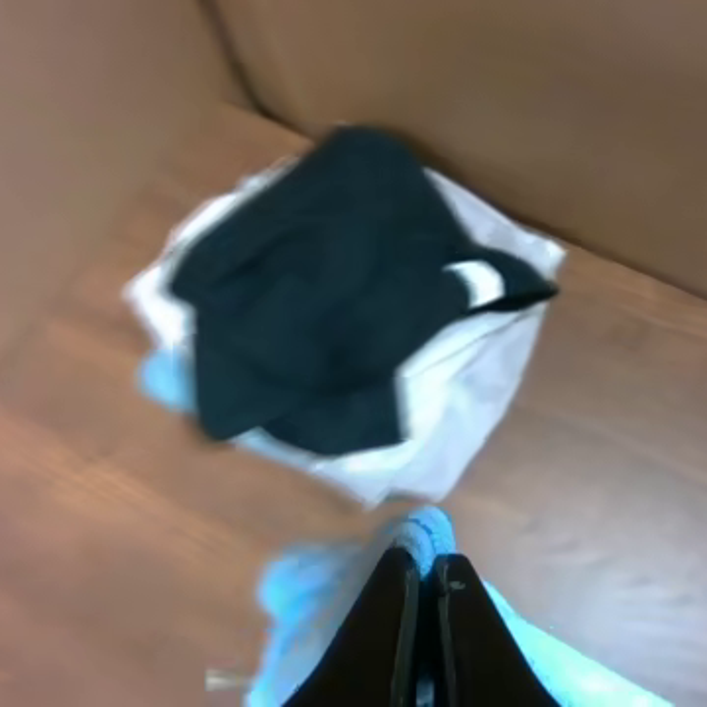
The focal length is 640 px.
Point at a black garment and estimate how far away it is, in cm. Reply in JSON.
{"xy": [317, 285], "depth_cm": 42.5}
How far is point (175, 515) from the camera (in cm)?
51.2
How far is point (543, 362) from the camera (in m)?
0.56
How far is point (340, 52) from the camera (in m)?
0.52
